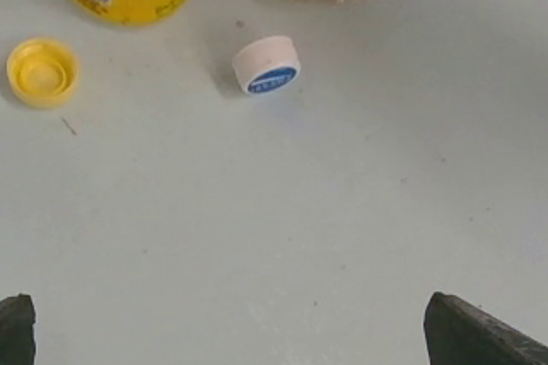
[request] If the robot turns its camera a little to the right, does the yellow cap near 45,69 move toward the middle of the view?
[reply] no
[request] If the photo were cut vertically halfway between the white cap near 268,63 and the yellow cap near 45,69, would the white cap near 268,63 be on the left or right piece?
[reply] right
